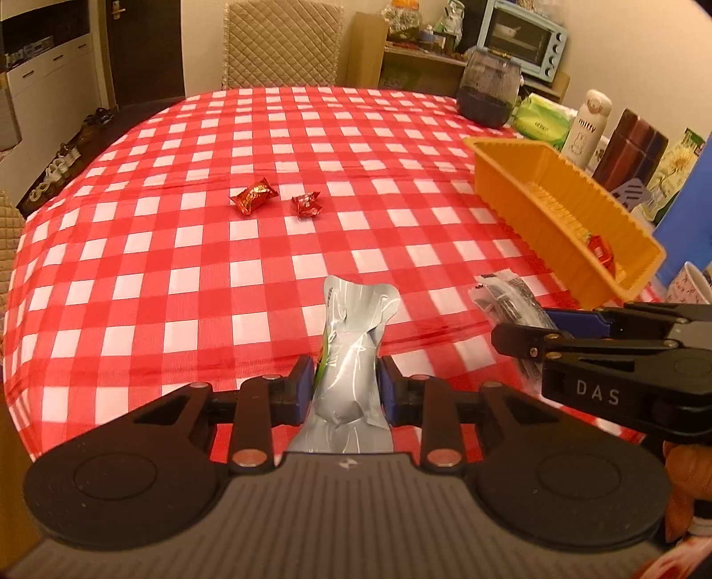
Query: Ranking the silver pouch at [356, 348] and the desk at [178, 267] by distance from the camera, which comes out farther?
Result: The desk.
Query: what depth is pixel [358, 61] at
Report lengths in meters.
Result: 1.107 meters.
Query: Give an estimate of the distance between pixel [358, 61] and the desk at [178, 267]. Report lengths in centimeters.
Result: 121.5 centimeters.
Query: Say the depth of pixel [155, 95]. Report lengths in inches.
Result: 89.5 inches.
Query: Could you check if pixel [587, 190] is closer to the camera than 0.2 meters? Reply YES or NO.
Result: NO.
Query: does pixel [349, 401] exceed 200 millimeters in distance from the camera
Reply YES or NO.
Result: NO.
